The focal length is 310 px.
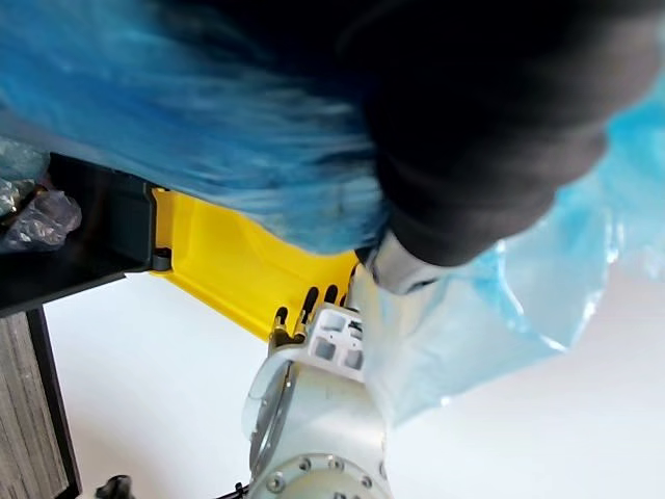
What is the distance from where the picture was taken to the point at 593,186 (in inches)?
6.01

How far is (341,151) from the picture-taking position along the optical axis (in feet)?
0.240

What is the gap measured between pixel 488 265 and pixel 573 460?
0.358 m

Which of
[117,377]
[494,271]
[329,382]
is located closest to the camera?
[494,271]

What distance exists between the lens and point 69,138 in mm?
68

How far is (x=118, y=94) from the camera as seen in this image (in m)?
0.063

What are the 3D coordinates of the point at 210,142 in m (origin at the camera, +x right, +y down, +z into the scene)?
(-0.031, -0.027, 0.074)

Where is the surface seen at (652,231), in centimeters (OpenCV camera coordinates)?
(19.1, -1.7, 19.2)

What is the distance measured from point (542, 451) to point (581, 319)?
0.264 meters

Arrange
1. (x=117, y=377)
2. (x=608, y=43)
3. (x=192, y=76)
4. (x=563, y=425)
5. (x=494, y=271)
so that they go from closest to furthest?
(x=608, y=43) → (x=192, y=76) → (x=494, y=271) → (x=563, y=425) → (x=117, y=377)

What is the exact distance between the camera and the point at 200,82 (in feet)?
0.205

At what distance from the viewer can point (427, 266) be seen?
0.287 feet

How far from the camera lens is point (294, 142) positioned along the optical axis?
0.238ft

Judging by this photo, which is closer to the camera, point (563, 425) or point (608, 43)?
point (608, 43)

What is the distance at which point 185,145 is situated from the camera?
0.243 feet

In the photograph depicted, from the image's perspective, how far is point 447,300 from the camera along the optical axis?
0.395 feet

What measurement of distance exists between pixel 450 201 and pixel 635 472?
450mm

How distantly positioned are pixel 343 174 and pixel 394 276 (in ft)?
0.124

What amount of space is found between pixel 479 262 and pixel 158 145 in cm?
11.1

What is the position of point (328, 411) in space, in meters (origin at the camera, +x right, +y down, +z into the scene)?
(-0.006, 0.077, 0.159)

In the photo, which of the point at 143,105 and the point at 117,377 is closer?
the point at 143,105

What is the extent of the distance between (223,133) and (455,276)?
0.092 meters

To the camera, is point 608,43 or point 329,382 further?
point 329,382
